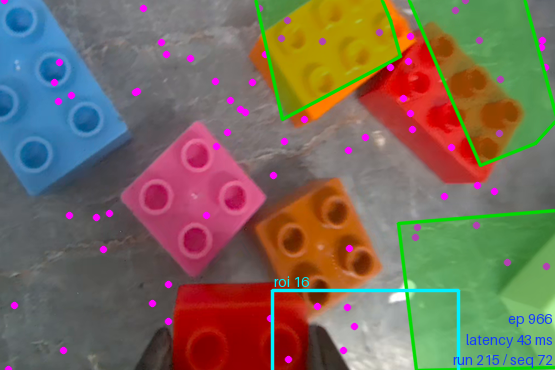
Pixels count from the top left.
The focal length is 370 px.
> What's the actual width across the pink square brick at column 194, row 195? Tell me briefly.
About 0.032 m, judging by the image.
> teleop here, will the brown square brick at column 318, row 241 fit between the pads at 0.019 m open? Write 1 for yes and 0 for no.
0
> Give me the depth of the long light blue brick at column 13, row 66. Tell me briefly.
The camera is 0.105 m from the long light blue brick at column 13, row 66.
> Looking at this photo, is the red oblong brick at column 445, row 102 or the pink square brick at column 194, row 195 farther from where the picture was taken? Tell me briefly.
The red oblong brick lies farther out.
